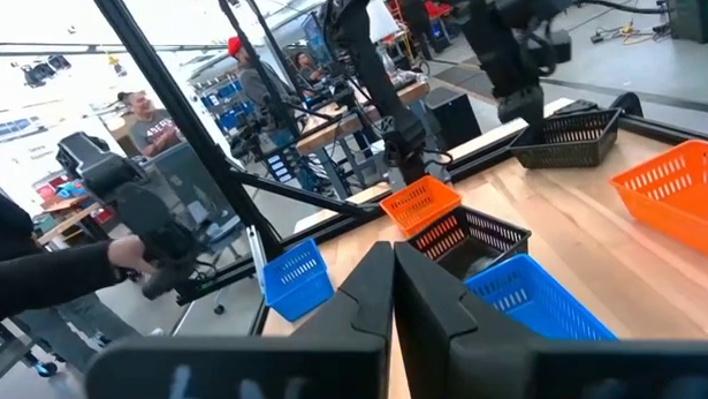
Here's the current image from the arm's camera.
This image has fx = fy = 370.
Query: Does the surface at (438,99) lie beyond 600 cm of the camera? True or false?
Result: False
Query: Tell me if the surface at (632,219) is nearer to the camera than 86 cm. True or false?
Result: True
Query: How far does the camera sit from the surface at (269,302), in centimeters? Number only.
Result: 60.5
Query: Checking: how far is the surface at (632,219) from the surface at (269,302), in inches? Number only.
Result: 20.7
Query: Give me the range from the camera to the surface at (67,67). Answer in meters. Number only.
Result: 4.016
